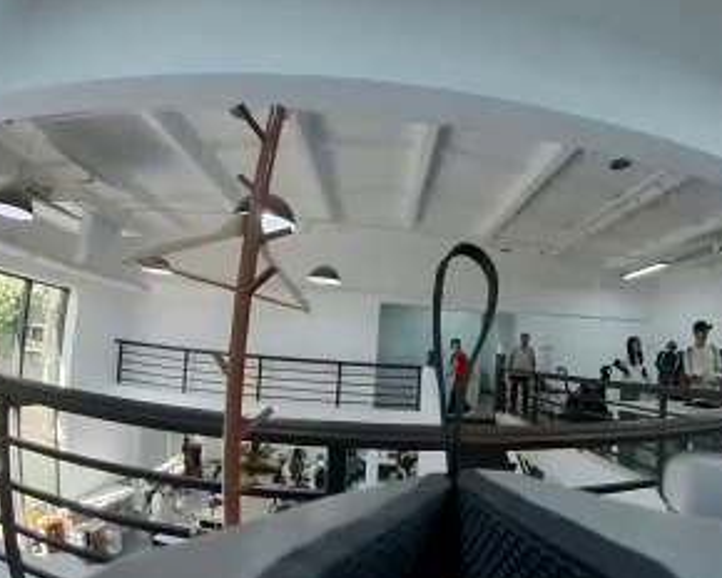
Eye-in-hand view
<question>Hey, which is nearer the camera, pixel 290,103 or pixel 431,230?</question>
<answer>pixel 290,103</answer>
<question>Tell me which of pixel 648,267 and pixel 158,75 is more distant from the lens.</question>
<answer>pixel 648,267</answer>
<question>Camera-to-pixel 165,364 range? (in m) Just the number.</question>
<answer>6.70</answer>
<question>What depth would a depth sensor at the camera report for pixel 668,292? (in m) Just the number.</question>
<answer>5.48</answer>
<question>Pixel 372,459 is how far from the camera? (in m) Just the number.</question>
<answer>6.14</answer>
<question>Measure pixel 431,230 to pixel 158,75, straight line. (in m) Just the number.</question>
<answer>5.68</answer>
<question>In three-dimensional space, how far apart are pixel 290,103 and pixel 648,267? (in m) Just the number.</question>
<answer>6.85</answer>
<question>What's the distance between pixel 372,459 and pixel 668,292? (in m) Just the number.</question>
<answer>6.19</answer>
